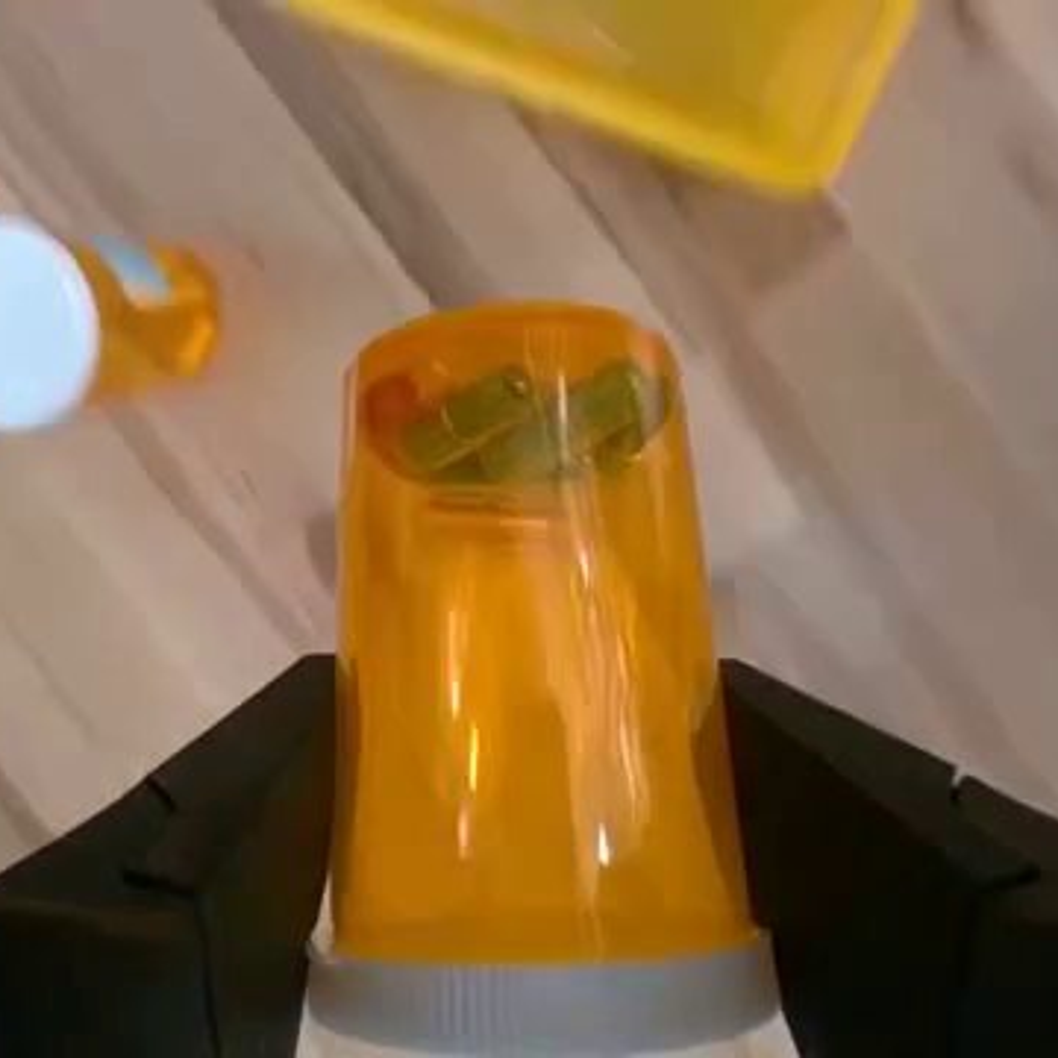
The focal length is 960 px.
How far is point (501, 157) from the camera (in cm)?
22.9
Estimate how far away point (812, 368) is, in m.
0.222
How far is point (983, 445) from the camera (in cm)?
21.6
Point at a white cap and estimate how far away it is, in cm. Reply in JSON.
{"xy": [536, 997], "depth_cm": 7.7}
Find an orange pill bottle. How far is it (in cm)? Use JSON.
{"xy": [515, 615], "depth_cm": 9.1}
